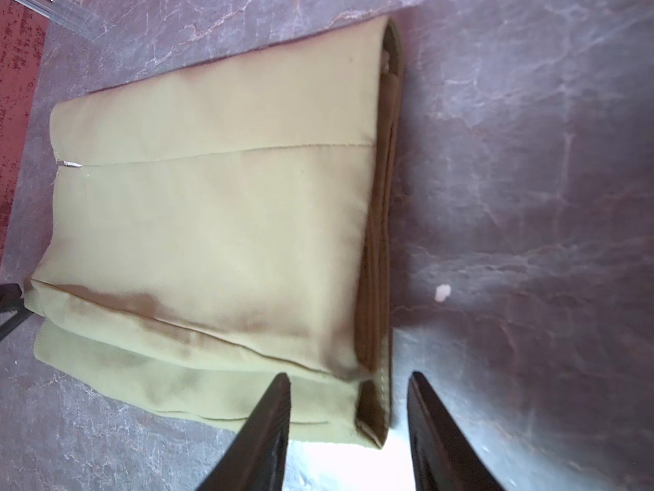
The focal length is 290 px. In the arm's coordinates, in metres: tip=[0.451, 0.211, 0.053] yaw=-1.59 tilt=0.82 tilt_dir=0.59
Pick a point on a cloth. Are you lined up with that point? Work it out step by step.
Cloth: at (209, 278)
Where the gripper would land if it went straight down: (383, 370)
Error right in the image: about -0.095 m
Error up in the image: about 0.035 m
Image right, in the arm's axes = (cos(yaw), sin(yaw)) = (cos(-1.59), sin(-1.59)) = (-0.019, -1.000)
Image up, in the arm's axes = (-sin(yaw), cos(yaw)) = (1.000, -0.019)
Move = error right * image right + error up * image up = -0.095 * (-0.019, -1.000) + 0.035 * (1.000, -0.019) = (0.037, 0.094) m
Goal = tip + move = (0.451, 0.211) + (0.037, 0.094) = (0.488, 0.305) m
Length of the move = sqrt(0.037^2 + 0.094^2) = 0.101 m
Lined up (within 0.02 m)? 0.101 >= 0.02, so no
